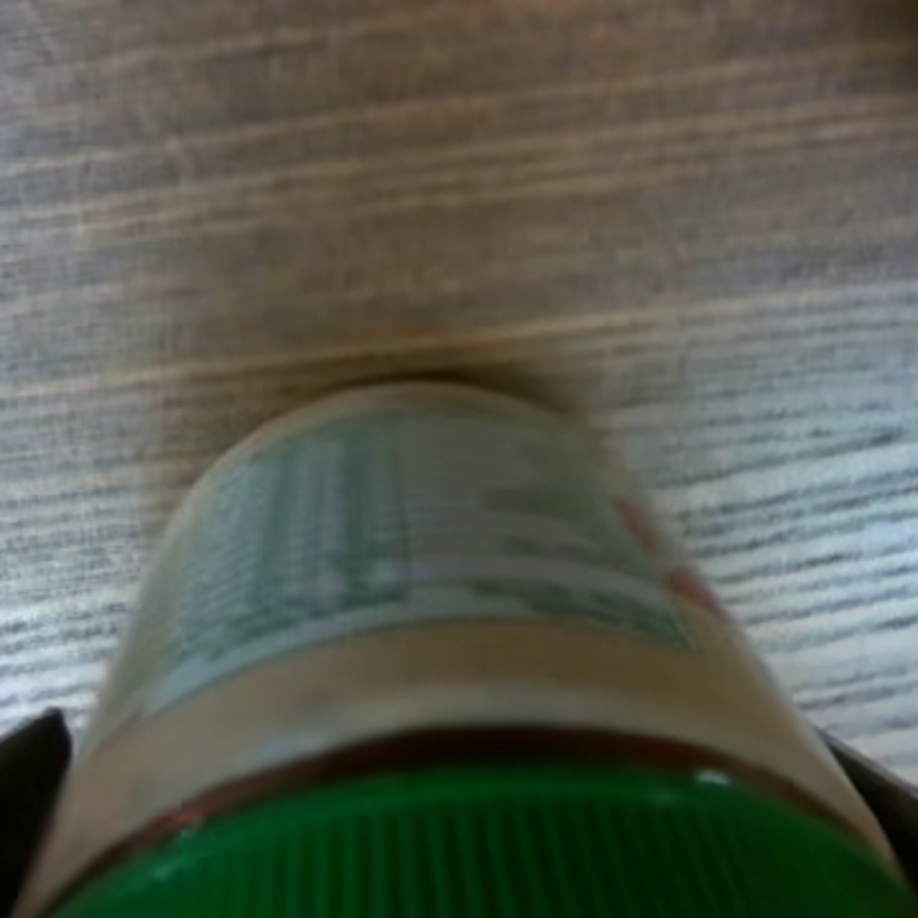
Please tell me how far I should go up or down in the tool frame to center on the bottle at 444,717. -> In the gripper frame, the vertical correction needed to align with the bottle at 444,717 is 31 millimeters up.
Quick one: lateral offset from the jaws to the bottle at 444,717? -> To be in line with the bottle at 444,717, the fingertips should slide 2 millimeters to the right.
